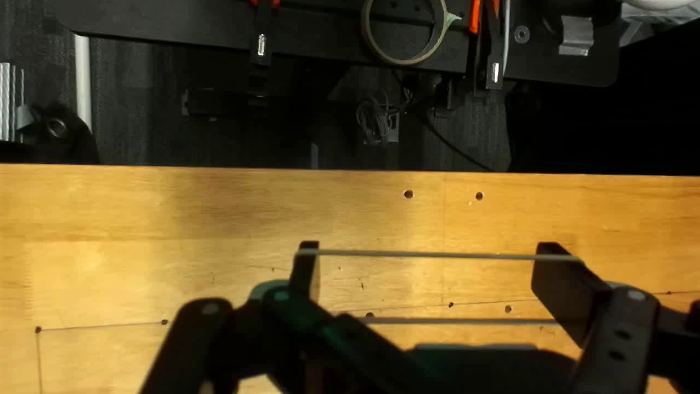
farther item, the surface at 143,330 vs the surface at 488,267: surface at 488,267
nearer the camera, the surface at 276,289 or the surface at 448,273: surface at 276,289
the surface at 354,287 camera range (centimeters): 41.1
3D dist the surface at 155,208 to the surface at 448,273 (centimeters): 29.8
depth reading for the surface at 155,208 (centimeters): 36.9
